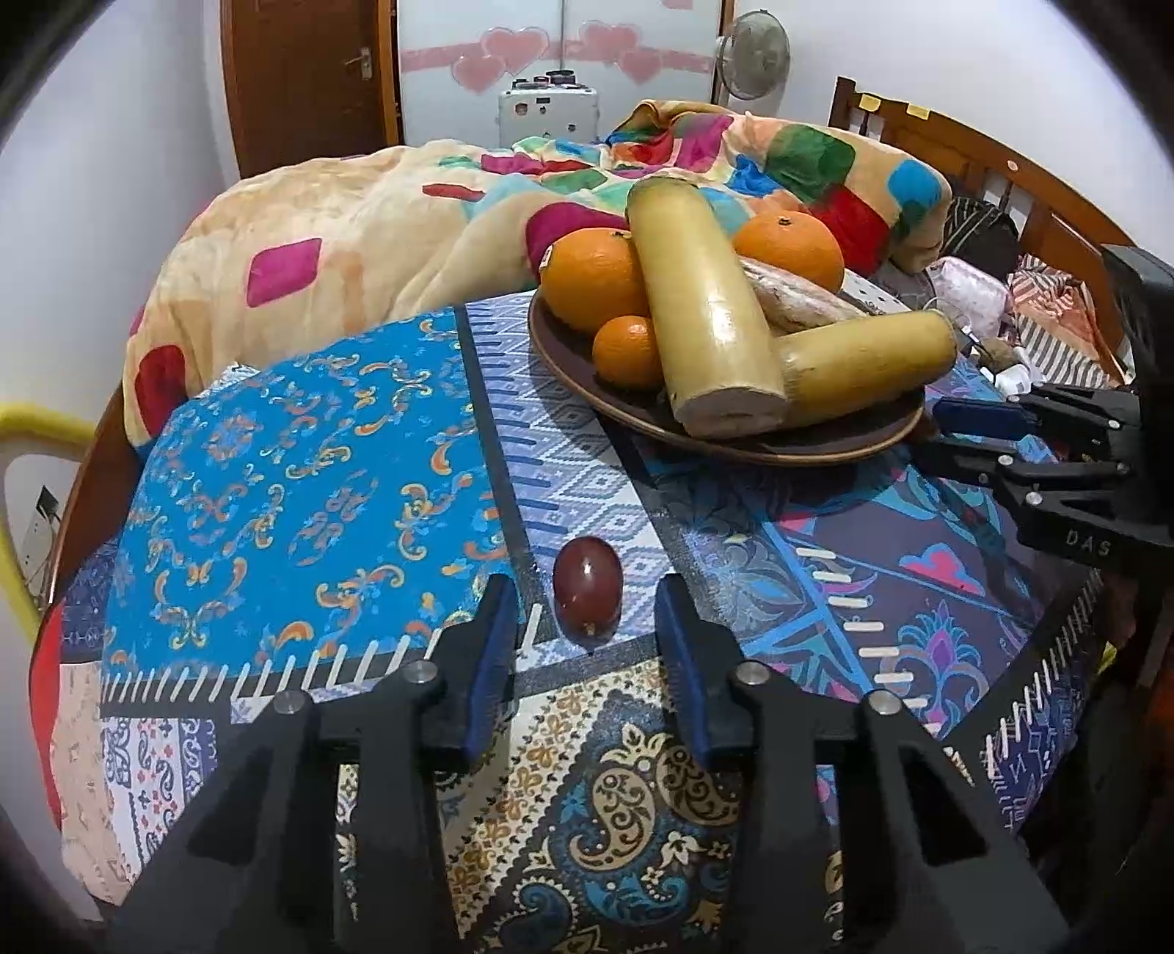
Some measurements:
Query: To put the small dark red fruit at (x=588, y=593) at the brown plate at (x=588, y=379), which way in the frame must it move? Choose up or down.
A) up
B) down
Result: A)
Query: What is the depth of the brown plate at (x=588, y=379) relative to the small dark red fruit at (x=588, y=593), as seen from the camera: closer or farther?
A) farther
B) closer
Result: A)
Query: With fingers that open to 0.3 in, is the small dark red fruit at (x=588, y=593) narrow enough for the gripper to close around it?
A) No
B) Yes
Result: A)
